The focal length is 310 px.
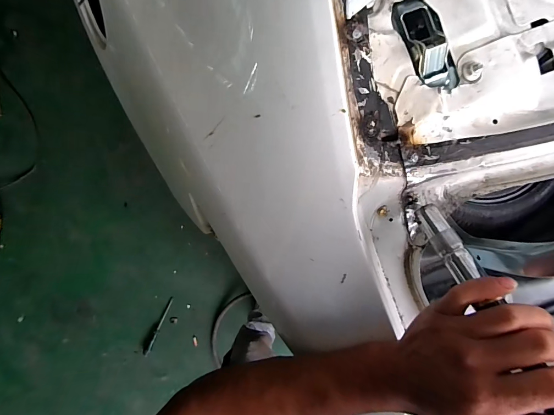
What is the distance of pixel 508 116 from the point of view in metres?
0.28

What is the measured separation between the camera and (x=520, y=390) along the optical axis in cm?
20.2

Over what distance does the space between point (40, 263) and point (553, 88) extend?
72.56 inches

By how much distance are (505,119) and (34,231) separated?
5.888 ft

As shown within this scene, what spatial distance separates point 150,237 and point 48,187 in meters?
0.53

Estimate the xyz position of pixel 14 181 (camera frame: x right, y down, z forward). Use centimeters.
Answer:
(-121.3, -11.8, 140.9)

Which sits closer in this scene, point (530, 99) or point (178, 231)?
point (530, 99)

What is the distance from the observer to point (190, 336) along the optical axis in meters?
1.39

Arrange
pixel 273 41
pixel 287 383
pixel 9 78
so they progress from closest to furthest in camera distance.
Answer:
pixel 273 41 → pixel 287 383 → pixel 9 78

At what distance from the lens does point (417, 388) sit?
0.817 ft

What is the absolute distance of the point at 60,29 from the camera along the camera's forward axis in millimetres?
1395

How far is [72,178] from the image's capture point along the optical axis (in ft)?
4.58

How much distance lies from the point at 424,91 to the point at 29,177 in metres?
1.69

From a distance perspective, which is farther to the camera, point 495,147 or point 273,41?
point 495,147

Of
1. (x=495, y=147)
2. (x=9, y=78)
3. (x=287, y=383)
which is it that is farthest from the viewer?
(x=9, y=78)

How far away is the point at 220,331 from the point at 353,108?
4.314 ft

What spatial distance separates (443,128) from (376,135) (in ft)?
0.20

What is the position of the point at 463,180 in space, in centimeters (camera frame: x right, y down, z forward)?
(18.6, -2.7, 30.5)

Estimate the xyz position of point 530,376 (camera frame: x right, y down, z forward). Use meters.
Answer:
(0.168, 0.112, 0.203)

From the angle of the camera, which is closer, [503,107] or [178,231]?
[503,107]

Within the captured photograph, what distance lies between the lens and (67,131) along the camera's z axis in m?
1.37

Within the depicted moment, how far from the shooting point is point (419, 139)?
0.876 feet

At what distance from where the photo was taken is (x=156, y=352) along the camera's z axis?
1378 millimetres
